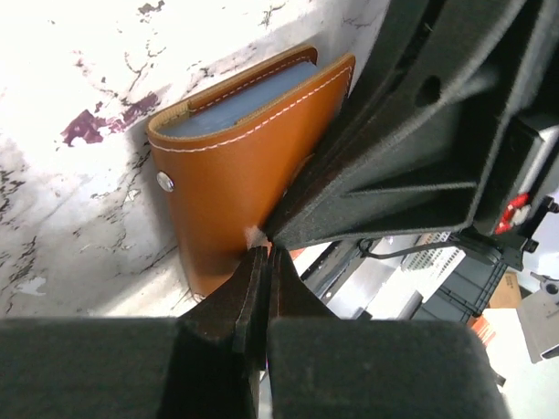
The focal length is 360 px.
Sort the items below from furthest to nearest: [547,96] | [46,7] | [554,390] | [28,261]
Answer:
[554,390]
[547,96]
[28,261]
[46,7]

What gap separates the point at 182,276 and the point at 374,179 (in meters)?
0.089

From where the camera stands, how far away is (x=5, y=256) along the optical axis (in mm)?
86

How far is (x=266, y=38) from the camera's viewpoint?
0.115 meters

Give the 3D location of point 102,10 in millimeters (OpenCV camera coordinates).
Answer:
(-36, -41, 74)

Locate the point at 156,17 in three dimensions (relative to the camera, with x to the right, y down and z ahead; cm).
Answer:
(-2.9, -4.5, 8.3)

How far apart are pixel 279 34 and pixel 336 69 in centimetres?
2.2

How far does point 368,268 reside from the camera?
1.836 feet

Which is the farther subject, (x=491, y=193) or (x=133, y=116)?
(x=491, y=193)

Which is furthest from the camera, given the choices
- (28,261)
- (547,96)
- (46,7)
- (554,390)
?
(554,390)

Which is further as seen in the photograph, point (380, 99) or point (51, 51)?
point (380, 99)

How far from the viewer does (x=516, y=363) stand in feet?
7.837

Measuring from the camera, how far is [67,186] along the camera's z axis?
0.089 metres

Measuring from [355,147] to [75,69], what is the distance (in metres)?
0.085

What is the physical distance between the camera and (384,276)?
2.624 feet

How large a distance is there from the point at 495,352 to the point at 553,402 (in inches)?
17.43

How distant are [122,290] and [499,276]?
2849 millimetres

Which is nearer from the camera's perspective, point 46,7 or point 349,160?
point 46,7

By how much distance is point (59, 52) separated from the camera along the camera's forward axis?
7.2 centimetres

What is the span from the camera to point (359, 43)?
163 millimetres

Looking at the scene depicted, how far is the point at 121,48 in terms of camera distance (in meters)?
0.081

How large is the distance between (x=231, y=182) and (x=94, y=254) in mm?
47

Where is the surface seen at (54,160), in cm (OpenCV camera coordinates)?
(-5.2, -1.1, 8.3)
